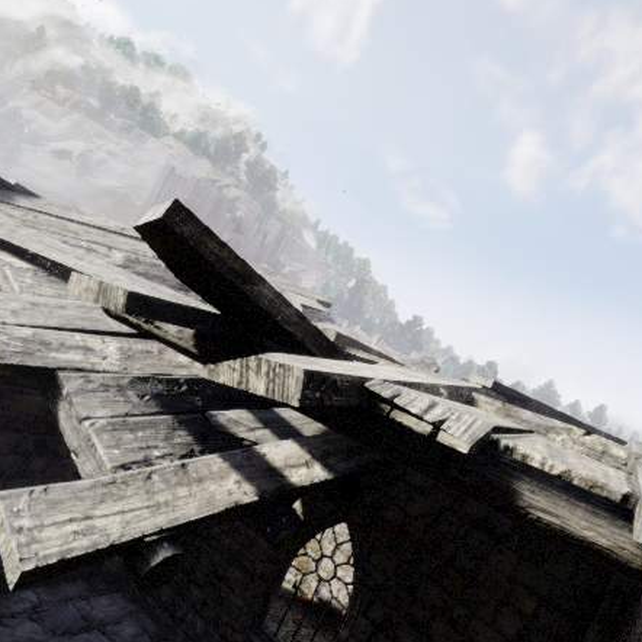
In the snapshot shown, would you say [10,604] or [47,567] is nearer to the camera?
[47,567]

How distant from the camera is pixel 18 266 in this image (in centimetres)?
525

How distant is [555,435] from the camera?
10.2 ft

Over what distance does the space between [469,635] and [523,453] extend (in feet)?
22.4

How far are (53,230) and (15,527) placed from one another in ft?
15.8

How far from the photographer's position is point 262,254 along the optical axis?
78323 mm

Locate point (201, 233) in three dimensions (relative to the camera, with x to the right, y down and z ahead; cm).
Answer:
(-60, -44, 248)

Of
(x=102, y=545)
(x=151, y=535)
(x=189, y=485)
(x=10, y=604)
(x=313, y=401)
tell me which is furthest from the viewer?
(x=10, y=604)

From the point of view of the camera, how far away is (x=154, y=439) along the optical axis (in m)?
3.93

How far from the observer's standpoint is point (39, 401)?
8.25 meters

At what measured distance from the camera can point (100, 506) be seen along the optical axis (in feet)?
10.2

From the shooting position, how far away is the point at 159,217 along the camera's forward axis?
7.71 feet

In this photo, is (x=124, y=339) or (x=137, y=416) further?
(x=124, y=339)

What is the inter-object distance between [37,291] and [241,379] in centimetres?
400

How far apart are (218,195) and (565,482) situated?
8036cm

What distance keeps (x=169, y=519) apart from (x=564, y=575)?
6.35m

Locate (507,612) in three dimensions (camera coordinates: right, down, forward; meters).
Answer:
(2.94, 4.59, 6.88)

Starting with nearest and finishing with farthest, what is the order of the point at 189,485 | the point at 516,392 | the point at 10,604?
the point at 189,485, the point at 516,392, the point at 10,604

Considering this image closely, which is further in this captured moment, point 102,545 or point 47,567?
point 102,545

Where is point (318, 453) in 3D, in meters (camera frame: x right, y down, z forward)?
(-0.01, 1.37, 4.71)

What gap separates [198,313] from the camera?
288 centimetres

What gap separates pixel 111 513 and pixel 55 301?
2.68m

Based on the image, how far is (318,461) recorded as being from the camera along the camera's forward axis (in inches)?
182
